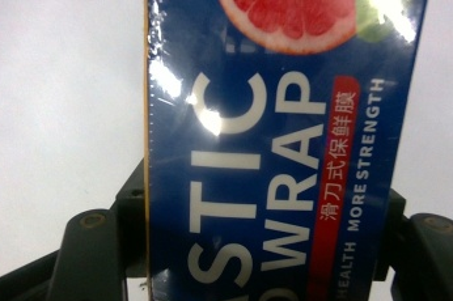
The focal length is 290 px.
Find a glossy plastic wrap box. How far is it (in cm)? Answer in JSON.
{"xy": [278, 80], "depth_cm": 4.8}
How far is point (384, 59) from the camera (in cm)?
4.8
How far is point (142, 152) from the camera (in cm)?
19.7
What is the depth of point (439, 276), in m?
0.051
